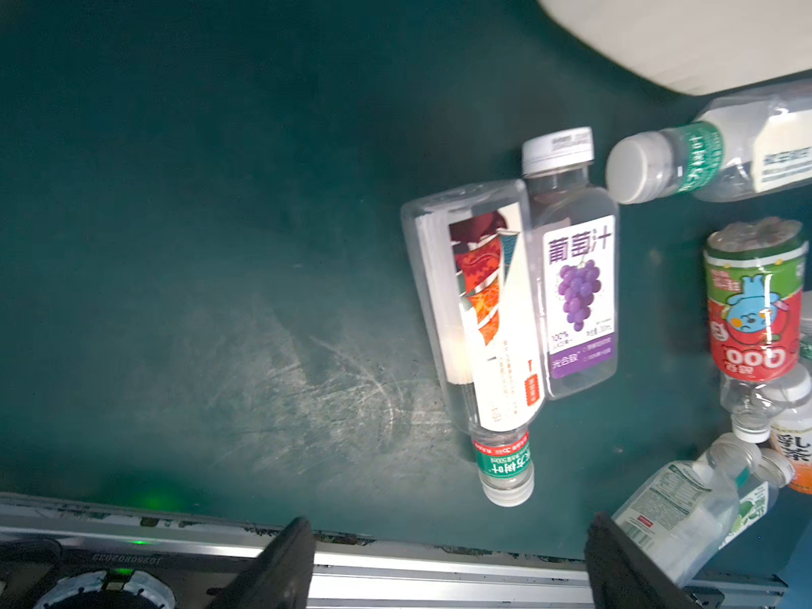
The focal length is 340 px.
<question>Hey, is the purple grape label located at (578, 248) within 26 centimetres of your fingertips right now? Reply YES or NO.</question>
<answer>YES</answer>
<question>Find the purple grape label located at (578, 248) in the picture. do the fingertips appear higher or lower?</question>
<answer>lower</answer>
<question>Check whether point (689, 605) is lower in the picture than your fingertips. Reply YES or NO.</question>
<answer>YES</answer>
